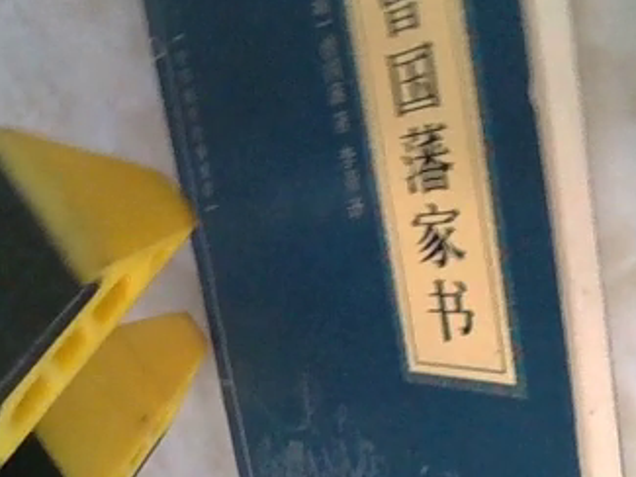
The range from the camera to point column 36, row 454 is 21.5 centimetres.
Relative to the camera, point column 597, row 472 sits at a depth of 14.7 centimetres.
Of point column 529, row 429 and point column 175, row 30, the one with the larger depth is point column 175, row 30.
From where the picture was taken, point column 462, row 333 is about 16.2 centimetres away.
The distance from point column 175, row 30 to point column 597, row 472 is 16.1 centimetres.
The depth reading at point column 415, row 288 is 16.9 centimetres.
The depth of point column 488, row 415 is 16.0 centimetres.
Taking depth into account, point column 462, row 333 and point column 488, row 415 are 1.8 centimetres apart.
